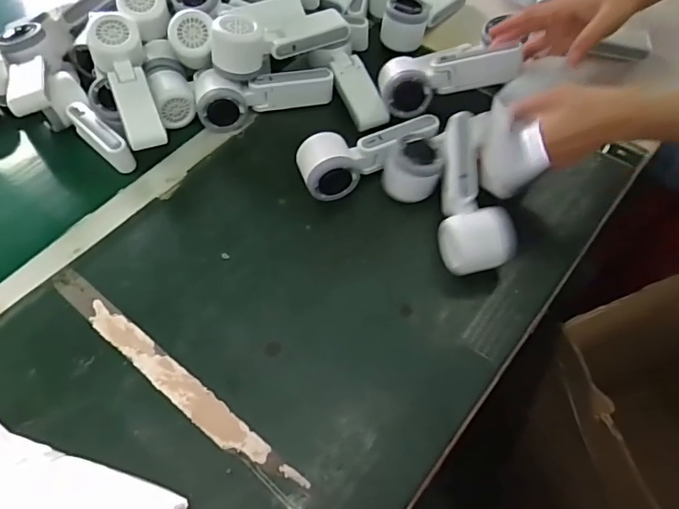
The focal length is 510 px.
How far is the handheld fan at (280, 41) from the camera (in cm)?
61.4
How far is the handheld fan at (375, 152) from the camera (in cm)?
57.3
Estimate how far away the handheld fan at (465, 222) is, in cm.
51.7
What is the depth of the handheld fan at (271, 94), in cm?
63.5
